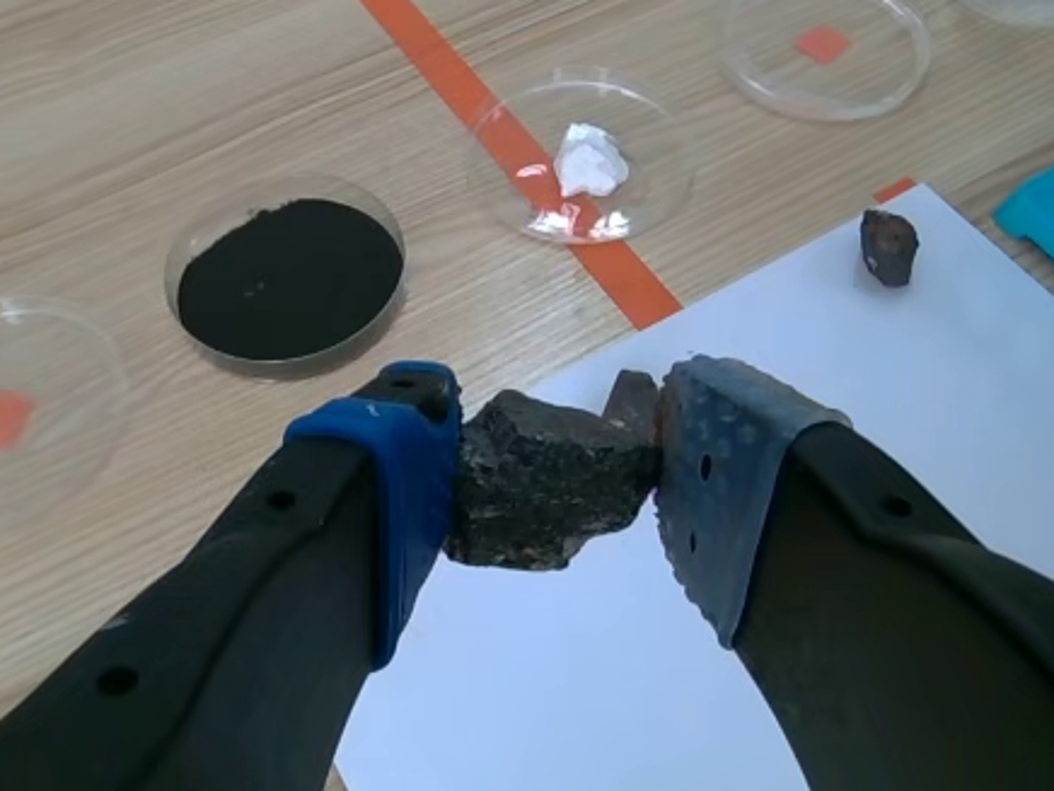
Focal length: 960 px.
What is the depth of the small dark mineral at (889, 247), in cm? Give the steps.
Real size: about 2.6 cm
Edges: (889, 214), (889, 286)
Size in the image = 286 - 214 = 72 px
Depth = focal length * real size / size in the image = 960 * 2.6 / 72 = 34.7 cm
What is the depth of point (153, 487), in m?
0.314
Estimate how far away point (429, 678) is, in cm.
27.7
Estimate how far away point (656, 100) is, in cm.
40.3
